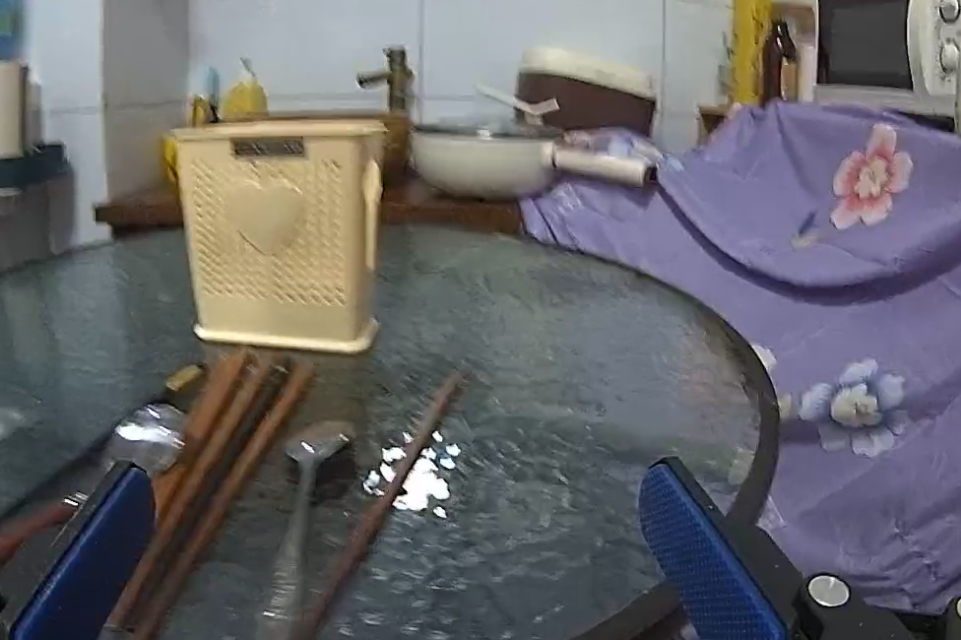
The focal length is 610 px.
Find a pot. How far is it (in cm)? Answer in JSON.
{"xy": [512, 160], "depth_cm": 97.2}
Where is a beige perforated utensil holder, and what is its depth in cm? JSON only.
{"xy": [277, 200], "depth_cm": 39.8}
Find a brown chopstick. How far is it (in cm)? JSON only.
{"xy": [353, 551], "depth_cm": 23.4}
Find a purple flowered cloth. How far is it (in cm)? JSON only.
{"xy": [846, 267], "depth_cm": 60.4}
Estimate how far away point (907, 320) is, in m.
0.50
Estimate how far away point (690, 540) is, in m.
0.09
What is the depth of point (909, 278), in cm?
51.0
